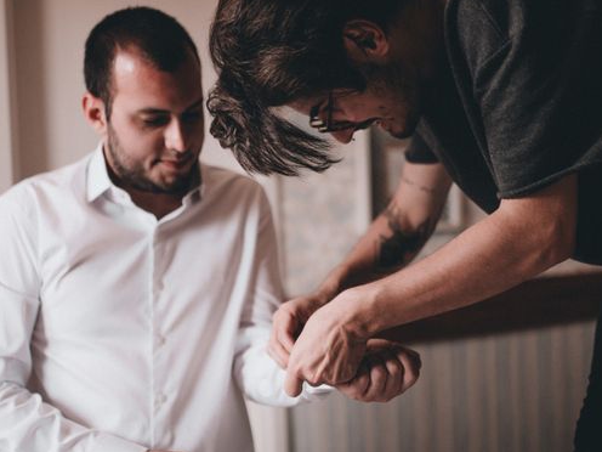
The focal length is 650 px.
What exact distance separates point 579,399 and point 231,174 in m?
1.75

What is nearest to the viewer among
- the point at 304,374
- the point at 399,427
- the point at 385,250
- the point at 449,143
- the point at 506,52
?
the point at 506,52

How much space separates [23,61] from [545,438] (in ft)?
7.19

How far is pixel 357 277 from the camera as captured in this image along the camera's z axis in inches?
55.6

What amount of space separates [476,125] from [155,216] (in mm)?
738

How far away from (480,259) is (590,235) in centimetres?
26

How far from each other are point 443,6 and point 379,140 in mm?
1133

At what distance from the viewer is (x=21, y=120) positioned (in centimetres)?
190

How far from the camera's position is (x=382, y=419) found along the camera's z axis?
216 cm

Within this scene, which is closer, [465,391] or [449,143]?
[449,143]

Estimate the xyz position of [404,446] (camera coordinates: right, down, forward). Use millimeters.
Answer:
(350, 743, 2193)

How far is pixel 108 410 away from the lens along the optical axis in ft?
4.16

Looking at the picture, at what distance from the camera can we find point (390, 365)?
1.06 metres

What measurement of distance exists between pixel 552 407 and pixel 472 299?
1.81 m

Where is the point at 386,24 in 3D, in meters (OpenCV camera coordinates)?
(0.13, -0.30, 1.00)

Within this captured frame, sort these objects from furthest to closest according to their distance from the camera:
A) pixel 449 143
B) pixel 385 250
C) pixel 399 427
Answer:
pixel 399 427 > pixel 385 250 > pixel 449 143

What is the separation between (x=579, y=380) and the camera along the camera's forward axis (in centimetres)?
248

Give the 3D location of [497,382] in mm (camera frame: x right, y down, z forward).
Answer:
(698, 556, 2330)

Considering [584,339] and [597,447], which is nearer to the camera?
[597,447]

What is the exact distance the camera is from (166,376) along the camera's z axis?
4.29 feet

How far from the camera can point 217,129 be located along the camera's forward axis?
1.05 meters

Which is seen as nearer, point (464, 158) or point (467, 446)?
point (464, 158)

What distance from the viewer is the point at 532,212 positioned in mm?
818
